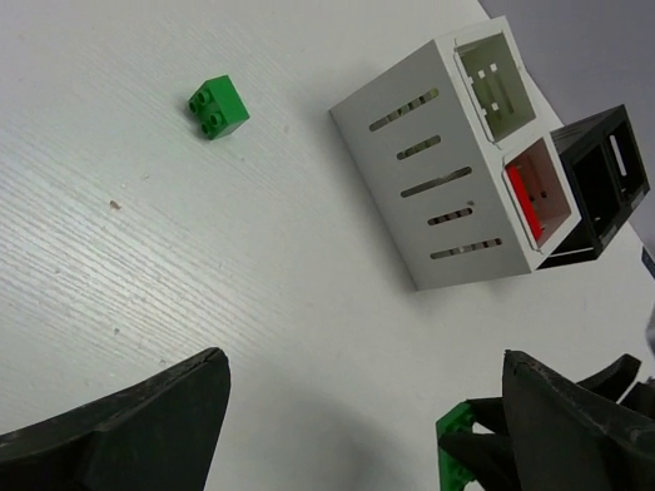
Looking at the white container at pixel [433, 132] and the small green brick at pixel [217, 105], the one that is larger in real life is the white container.
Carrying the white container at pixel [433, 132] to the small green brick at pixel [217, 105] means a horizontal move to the left in the frame.
